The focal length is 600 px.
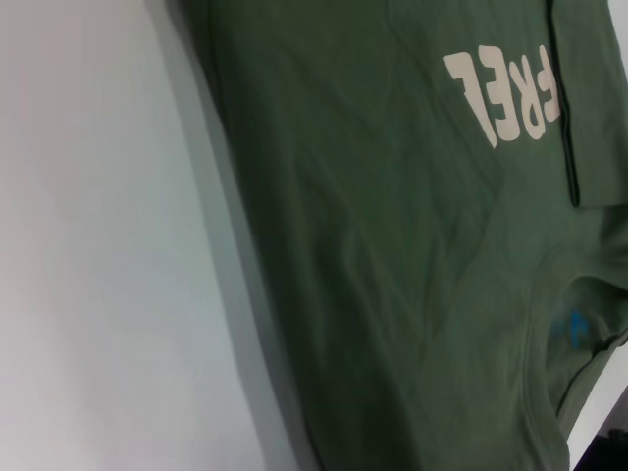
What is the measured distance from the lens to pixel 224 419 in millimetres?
178

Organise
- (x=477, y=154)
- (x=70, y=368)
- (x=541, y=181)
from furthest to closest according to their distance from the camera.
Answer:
(x=541, y=181) > (x=477, y=154) > (x=70, y=368)

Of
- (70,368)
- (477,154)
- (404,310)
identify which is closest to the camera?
(70,368)

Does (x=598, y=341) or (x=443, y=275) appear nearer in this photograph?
(x=443, y=275)

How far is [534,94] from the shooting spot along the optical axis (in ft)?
1.273

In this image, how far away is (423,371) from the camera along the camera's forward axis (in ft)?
0.797

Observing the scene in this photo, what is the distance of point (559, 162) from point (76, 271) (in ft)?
1.131

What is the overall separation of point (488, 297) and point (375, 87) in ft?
0.394

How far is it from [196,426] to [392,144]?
144mm

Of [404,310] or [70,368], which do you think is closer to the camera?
[70,368]

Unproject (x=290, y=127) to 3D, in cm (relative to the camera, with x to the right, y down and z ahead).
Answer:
(-0.6, -3.8, 20.2)

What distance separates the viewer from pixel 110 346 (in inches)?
6.11

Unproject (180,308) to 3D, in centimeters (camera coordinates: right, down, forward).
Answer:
(-3.7, 2.0, 17.2)

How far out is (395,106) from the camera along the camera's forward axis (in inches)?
10.32

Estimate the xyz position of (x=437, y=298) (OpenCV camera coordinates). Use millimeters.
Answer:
(57, 26, 265)

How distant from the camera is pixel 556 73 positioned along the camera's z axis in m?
0.426

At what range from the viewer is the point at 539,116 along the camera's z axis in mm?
388

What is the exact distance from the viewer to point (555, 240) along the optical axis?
1.240ft

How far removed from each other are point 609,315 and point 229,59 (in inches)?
13.29

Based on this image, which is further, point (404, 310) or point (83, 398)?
point (404, 310)

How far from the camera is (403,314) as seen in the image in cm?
23.8

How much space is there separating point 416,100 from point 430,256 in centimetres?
7.2

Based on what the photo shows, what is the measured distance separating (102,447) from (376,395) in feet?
0.315
